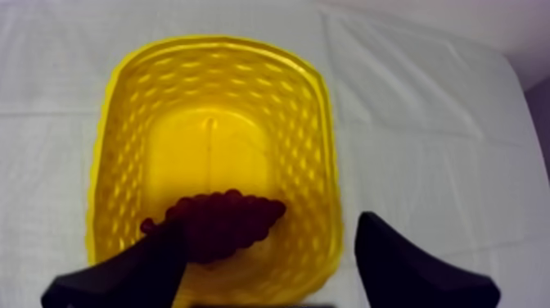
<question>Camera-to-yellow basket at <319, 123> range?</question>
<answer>about 26.8 centimeters</answer>
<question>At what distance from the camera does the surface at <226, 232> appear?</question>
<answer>about 26.3 centimeters</answer>
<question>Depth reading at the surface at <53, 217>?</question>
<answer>about 25.7 centimeters</answer>
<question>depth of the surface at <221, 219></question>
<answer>about 26.2 centimeters</answer>
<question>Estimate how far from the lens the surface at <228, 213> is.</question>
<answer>about 26.6 centimeters</answer>
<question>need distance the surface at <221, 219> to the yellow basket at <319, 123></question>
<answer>about 11.6 centimeters</answer>
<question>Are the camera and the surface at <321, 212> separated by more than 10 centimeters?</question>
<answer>yes</answer>
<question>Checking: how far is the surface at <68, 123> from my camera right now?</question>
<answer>about 29.0 centimeters</answer>
